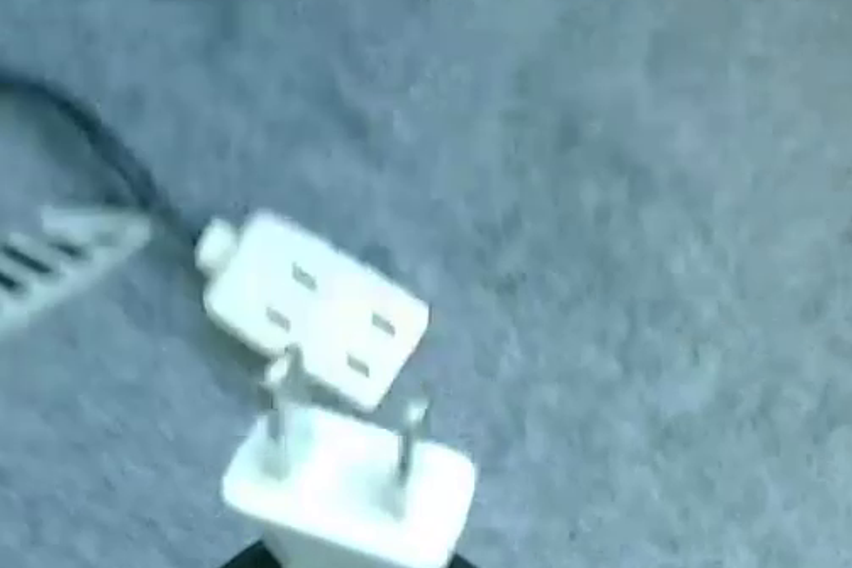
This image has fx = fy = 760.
How wide do my fingers need to spread to hold the white rectangular outlet socket? Answer in centimeters. A rough figure will do. Roughly 3 centimetres
the white rectangular outlet socket or the white two-prong plug nearer to camera The white two-prong plug
Figure out the length of the white rectangular outlet socket. Answer in centimeters. A rough figure will do. Roughly 6 centimetres
